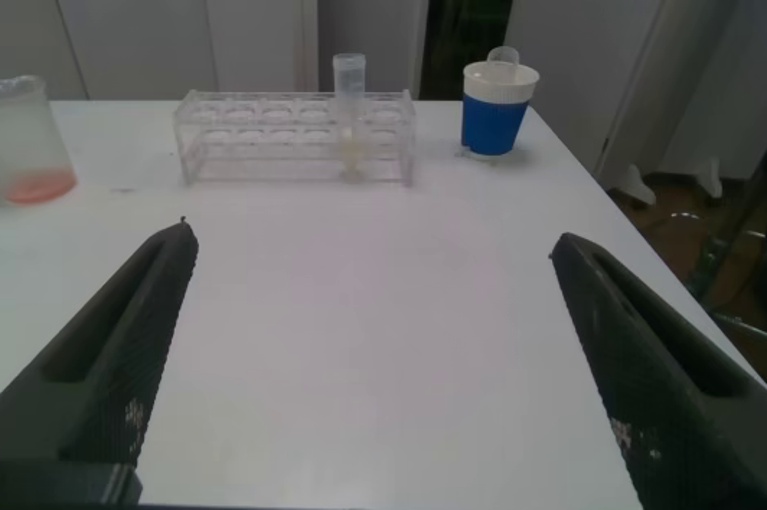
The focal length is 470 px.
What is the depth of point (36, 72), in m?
1.338
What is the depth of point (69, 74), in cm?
136.5
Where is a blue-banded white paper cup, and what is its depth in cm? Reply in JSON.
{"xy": [501, 81], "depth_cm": 48.7}
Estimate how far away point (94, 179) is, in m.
0.505
